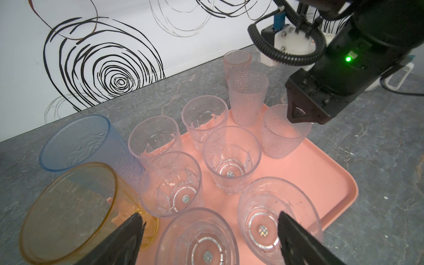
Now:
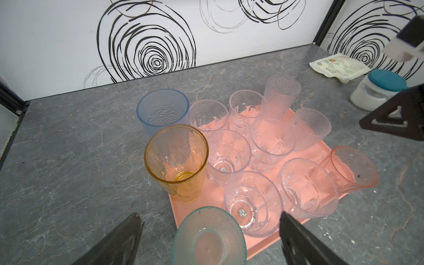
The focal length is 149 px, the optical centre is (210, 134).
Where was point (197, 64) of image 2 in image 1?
[166, 75]
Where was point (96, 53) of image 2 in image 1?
[50, 85]
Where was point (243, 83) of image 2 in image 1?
[215, 86]
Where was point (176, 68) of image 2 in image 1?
[144, 83]
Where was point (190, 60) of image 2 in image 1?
[158, 72]
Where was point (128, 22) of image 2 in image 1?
[76, 45]
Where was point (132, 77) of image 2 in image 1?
[96, 102]
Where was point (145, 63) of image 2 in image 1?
[108, 85]
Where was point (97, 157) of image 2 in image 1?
[44, 204]
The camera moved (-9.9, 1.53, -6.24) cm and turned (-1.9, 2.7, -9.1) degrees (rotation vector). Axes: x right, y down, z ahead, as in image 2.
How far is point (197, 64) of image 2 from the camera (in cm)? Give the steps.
In image 1: (166, 75)
Lens distortion: small, but non-square pixels can throw off triangulation
Estimated depth ≈ 60.6 cm
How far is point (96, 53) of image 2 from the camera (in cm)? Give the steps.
In image 1: (50, 85)
Lens distortion: small, but non-square pixels can throw off triangulation
Estimated depth ≈ 46.5 cm
